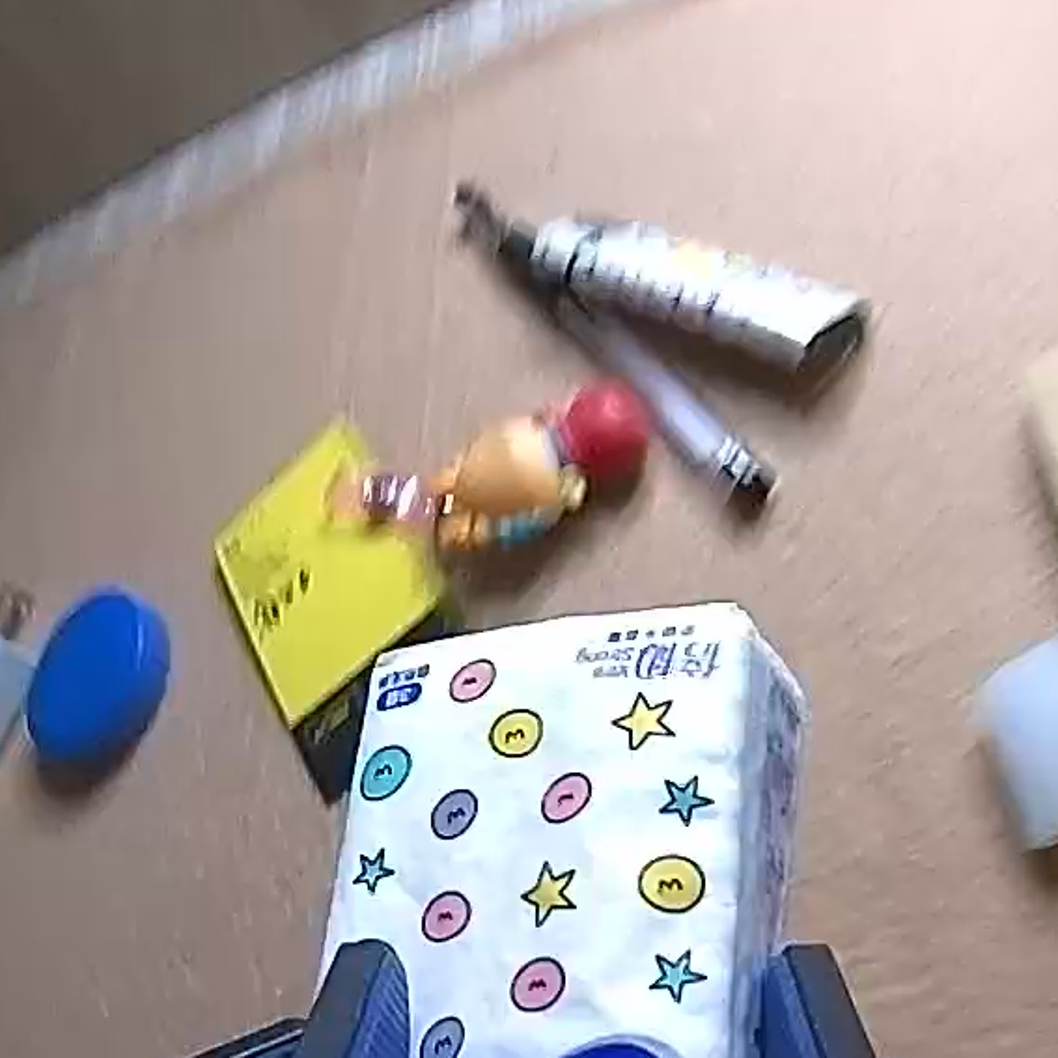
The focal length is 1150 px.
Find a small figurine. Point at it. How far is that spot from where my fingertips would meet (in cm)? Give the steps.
Where the fingertips would meet: pixel (588, 996), depth ≈ 12.9 cm
Small figurine: pixel (527, 469), depth ≈ 23.9 cm
Forward = object depth - fingertip depth = 23.9 - 12.9 = 11.0 cm
Right of the fingertips ≈ -1.2 cm
Down from the fingertips ≈ -8.1 cm
Total distance = √(forward² + right² + down²) = √(11.0² + (-1.2)² + (-8.1)²) = 13.7 cm
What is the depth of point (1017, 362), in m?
0.214
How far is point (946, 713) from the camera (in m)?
0.194
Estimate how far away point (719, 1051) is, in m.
0.111
